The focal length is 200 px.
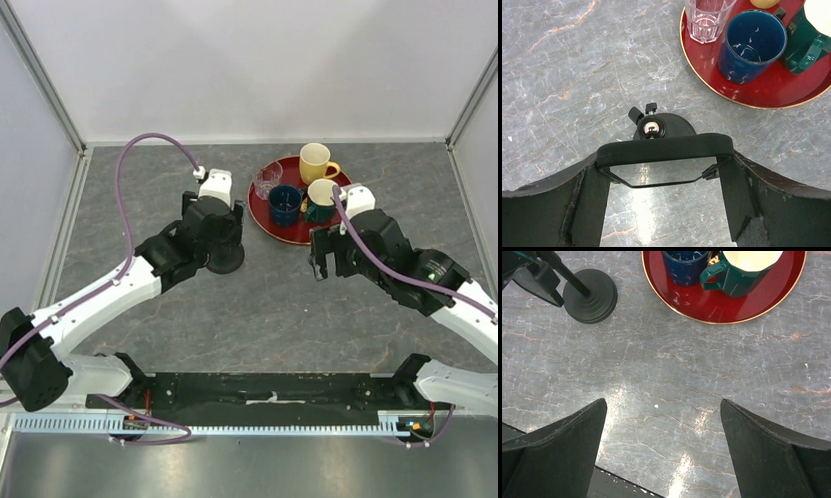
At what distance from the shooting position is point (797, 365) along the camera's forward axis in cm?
36.7

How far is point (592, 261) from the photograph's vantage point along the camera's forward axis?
41.9 centimetres

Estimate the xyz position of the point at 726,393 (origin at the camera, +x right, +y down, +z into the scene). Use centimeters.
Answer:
(11.3, 3.4, 37.4)

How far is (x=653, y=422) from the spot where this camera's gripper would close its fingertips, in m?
0.24

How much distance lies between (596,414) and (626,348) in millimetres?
282

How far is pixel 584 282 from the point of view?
0.40 meters

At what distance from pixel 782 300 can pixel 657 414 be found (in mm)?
320

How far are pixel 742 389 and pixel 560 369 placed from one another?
35.8 centimetres

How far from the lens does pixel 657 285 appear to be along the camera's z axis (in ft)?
1.30

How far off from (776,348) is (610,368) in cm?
31.8

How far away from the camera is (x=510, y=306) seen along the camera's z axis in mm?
427

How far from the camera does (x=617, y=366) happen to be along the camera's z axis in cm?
39.6

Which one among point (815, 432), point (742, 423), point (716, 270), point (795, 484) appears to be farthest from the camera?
point (815, 432)

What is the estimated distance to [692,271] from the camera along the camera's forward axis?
34.0 centimetres

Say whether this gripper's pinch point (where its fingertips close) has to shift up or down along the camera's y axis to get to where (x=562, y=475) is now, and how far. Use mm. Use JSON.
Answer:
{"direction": "down", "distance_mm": 23}

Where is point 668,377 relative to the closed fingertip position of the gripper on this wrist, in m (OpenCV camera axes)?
(0.007, -0.015, 0.236)

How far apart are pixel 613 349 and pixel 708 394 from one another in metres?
0.20

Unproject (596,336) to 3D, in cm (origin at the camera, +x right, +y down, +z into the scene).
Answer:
(-14.0, -7.7, 40.4)

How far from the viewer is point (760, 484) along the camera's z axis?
87mm

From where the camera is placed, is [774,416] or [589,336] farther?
[589,336]

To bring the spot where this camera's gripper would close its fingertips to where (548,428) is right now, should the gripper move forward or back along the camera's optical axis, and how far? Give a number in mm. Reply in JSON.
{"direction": "back", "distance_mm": 57}

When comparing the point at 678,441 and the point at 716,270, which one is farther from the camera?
the point at 678,441

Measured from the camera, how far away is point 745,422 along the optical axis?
0.335 ft

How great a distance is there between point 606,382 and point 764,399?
0.30m

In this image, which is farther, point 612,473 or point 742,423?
point 612,473

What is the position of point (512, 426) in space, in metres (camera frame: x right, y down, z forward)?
(-0.311, 0.104, 0.404)

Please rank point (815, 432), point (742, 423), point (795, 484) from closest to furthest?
point (795, 484) → point (742, 423) → point (815, 432)
